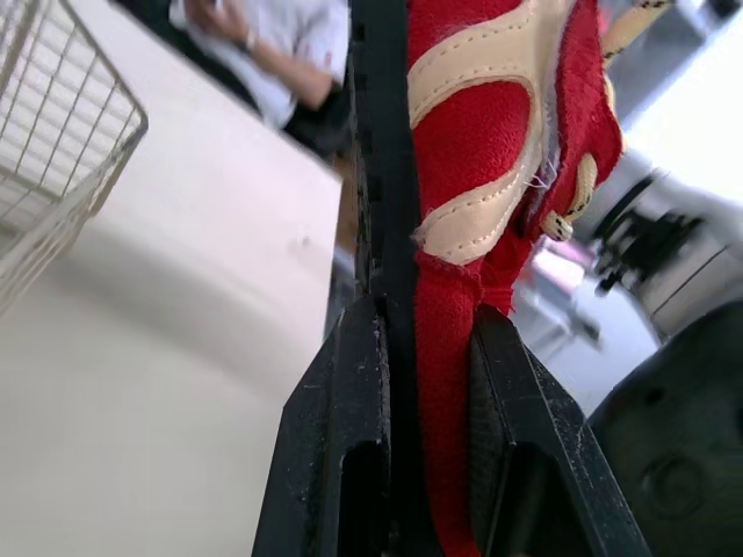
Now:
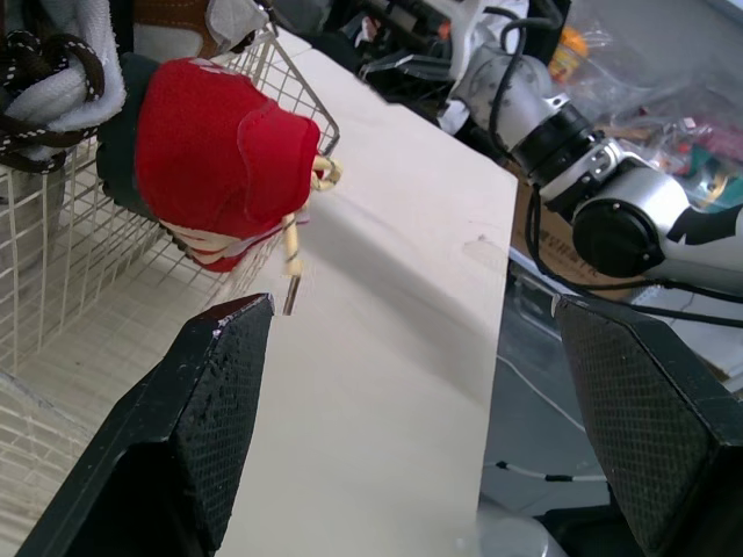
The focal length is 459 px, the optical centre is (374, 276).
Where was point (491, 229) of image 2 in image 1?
[316, 232]
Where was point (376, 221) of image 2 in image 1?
[183, 217]
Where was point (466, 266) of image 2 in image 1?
[284, 273]
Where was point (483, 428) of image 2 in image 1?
hidden
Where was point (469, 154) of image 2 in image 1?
[292, 154]
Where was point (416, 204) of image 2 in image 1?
[231, 202]
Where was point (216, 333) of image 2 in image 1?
on the gripper
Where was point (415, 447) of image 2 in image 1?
[220, 487]
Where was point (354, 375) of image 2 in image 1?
[145, 407]
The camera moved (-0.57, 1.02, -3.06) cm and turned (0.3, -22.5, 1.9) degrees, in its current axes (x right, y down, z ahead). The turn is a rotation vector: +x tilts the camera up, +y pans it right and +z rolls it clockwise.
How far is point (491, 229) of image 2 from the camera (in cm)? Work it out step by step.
In image 1: (316, 232)
Lens distortion: small
Corrected for the turn = (316, 232) rotated by (-0.3, 22.5, -1.9) degrees = (498, 232)
Parallax in x = 498 − 491 = 7 px, too small to triangulate
Estimated depth ≈ 56.9 cm
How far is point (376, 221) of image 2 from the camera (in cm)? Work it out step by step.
In image 1: (183, 217)
Lens distortion: small
Corrected for the turn = (183, 217) rotated by (-0.3, 22.5, -1.9) degrees = (372, 227)
Parallax in y = 227 − 221 = 6 px, too small to triangulate
Estimated depth ≈ 46.6 cm
